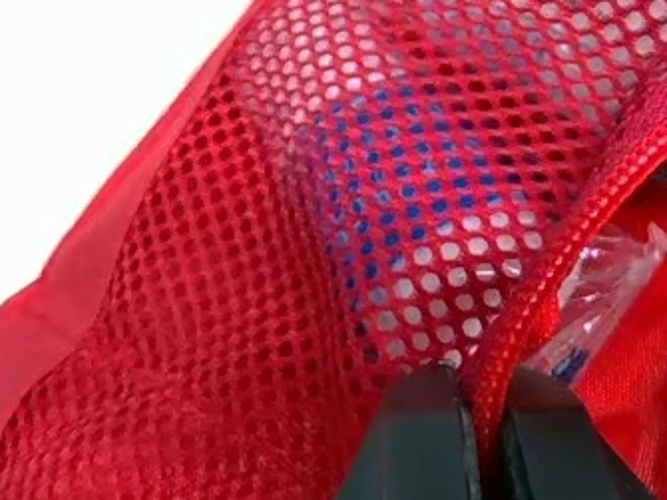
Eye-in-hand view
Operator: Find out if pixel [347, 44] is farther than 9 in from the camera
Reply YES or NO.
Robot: NO.
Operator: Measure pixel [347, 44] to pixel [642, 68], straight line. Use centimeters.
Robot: About 4.7 cm.
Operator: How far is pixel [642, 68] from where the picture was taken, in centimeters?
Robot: About 11.4 cm.
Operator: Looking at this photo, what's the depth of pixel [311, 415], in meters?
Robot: About 0.106 m.
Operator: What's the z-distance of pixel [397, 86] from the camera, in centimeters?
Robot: About 12.4 cm.
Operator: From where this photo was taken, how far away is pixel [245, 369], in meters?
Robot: About 0.115 m.
